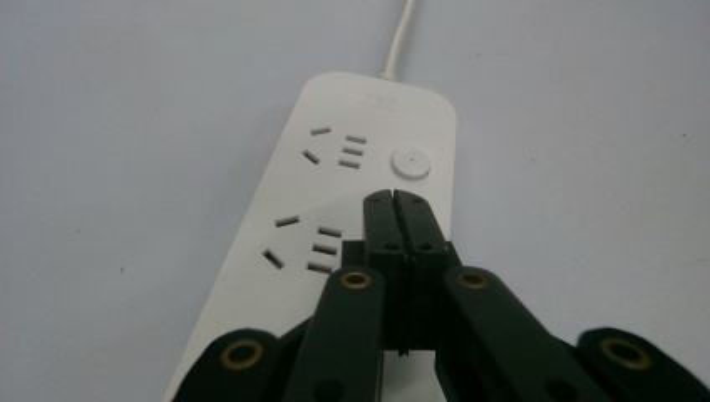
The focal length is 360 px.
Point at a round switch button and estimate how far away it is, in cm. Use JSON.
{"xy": [411, 161], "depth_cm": 13.6}
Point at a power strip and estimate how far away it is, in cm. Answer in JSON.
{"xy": [335, 201], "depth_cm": 12.5}
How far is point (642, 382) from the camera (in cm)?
5.1
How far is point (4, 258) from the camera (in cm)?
13.5
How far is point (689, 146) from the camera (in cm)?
20.2
